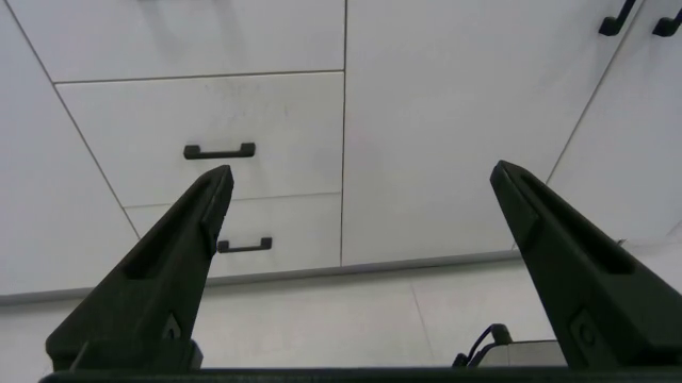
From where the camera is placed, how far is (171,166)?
54.4 cm

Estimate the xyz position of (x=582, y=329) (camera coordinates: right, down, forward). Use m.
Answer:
(0.060, 0.033, 0.084)

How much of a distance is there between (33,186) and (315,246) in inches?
18.67

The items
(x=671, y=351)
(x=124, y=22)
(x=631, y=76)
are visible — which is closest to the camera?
(x=671, y=351)

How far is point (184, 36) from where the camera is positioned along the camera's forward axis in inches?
16.84

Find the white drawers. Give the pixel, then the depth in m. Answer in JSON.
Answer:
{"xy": [266, 117], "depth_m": 0.505}

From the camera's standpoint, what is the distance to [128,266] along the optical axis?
0.083 metres

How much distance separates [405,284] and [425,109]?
18.12 inches

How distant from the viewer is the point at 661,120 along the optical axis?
59.7 cm

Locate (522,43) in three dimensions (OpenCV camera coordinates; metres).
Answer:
(0.256, -0.210, 0.478)

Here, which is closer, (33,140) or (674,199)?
(33,140)

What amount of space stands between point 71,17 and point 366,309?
27.91 inches

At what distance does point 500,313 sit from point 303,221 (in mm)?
508

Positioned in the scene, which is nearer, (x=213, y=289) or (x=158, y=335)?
(x=158, y=335)

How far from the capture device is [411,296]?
2.657 feet

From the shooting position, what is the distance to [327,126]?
0.526 m

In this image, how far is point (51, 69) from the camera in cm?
43.9

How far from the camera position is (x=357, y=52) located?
1.511ft
